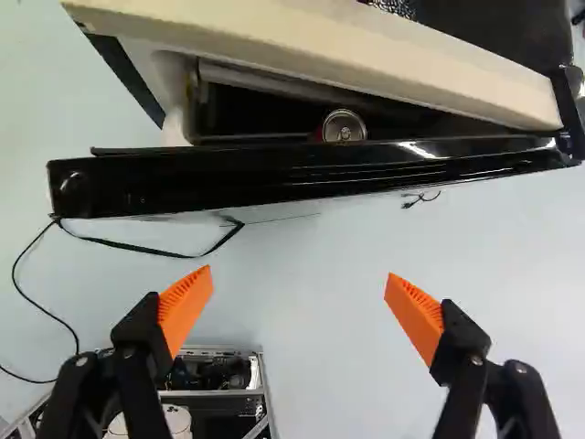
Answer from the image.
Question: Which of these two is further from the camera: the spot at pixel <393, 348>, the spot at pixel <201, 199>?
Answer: the spot at pixel <393, 348>

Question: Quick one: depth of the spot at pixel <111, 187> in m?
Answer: 0.127 m

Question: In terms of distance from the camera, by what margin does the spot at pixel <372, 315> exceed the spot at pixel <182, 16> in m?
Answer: 0.955 m

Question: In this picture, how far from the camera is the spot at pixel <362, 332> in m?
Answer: 1.085 m

